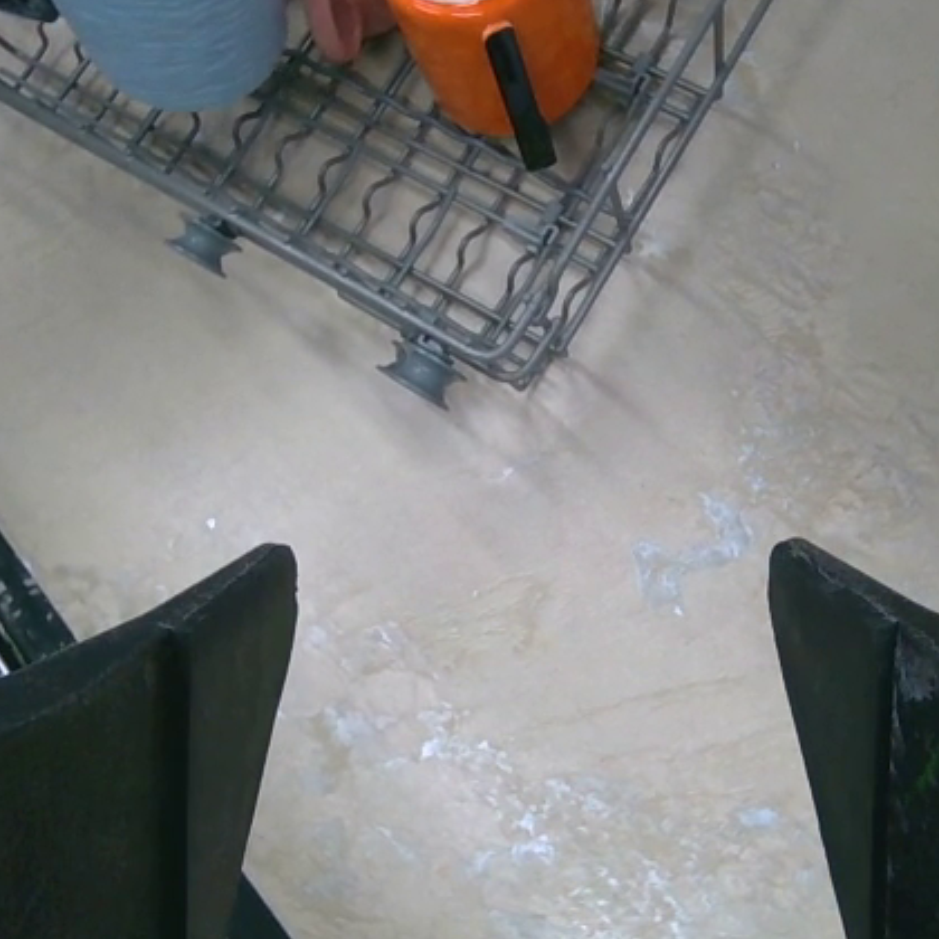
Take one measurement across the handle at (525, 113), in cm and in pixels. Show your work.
Real size: about 6.2 cm
Edges: (497, 27), (543, 168)
Size in pixels = sqrt((543 - 497)^2 + (168 - 27)^2) = 148 px
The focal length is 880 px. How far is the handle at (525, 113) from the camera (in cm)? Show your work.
Depth = focal length * real size / size in pixels = 880 * 6.2 / 148 = 36.9 cm
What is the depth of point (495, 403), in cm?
42.5
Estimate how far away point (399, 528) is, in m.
0.428
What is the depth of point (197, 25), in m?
0.352
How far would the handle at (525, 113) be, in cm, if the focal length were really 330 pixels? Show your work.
Depth = focal length * real size / size in pixels = 330 * 6.2 / 148 = 13.8 cm
